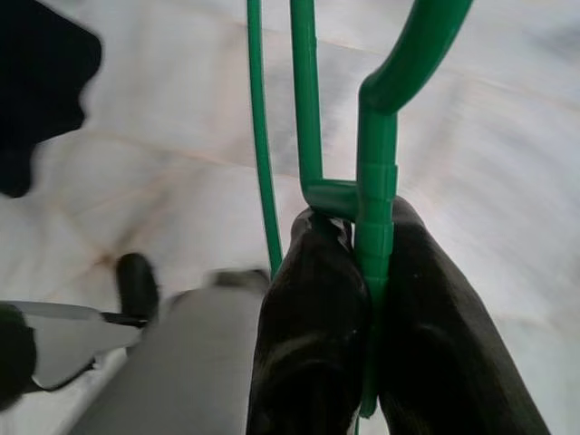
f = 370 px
From the camera, the point at [92, 278] is more distant than the point at [354, 215] by 0.615m.
The camera's distance to the point at [410, 270] comes out to 0.063m.
The depth of the point at [305, 213] is 0.082m.
Subtracting the depth of the point at [29, 346] from that of the point at [73, 156] gives 0.370m.
The 3D distance between the point at [354, 215] and the point at [406, 248] comes to 0.011m.
